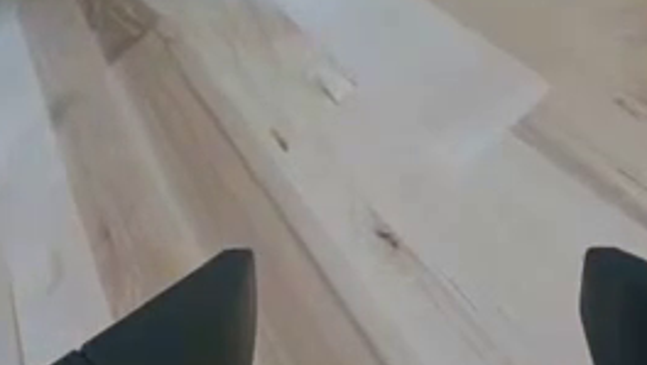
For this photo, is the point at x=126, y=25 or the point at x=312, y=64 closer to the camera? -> The point at x=312, y=64
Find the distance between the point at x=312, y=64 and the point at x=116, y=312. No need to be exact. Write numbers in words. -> Thirteen centimetres
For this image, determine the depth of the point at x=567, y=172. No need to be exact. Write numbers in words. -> Twenty-three centimetres
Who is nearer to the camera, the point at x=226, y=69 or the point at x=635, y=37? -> The point at x=635, y=37
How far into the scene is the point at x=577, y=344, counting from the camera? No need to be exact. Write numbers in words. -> Twenty centimetres
